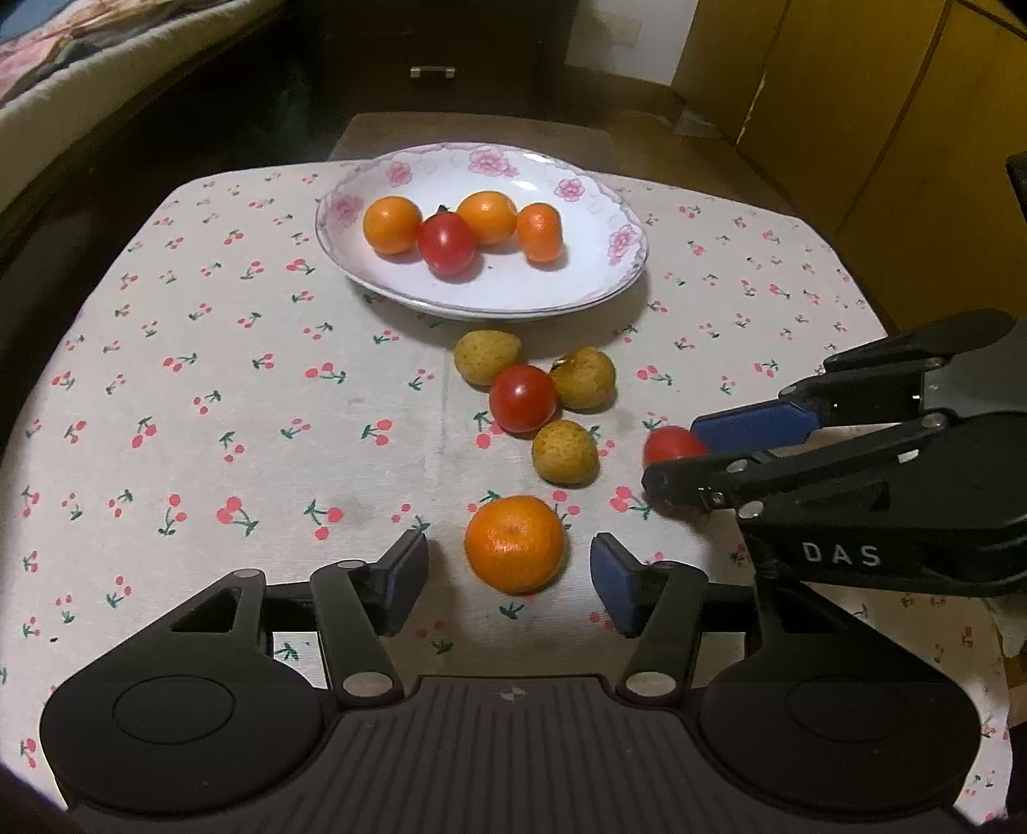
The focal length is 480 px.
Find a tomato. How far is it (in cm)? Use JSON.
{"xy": [522, 395], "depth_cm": 19.1}
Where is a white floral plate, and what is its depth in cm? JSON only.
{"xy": [601, 262], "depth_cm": 26.2}
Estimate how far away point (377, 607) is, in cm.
9.8
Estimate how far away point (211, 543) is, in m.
0.15
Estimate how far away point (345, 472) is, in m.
0.18
